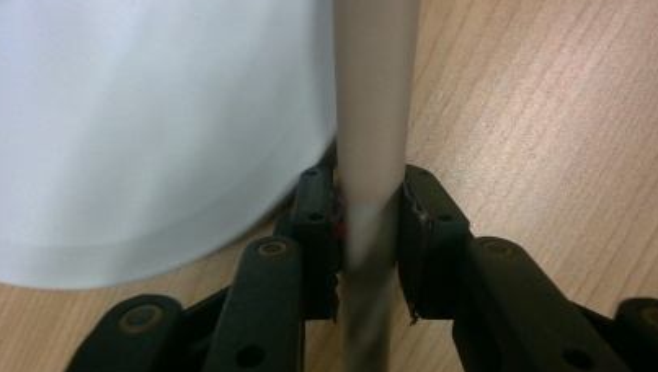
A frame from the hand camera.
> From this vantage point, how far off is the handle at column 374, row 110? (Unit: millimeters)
Somewhere near 74 mm.
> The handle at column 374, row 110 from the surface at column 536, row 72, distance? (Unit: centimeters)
Roughly 6.4 cm.
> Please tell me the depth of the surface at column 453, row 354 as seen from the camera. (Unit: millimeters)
It's roughly 115 mm from the lens.
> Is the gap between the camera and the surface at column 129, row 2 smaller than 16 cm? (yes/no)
Yes.
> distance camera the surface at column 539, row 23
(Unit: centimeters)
10.4 cm, roughly.
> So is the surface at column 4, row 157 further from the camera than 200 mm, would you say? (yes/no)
No.
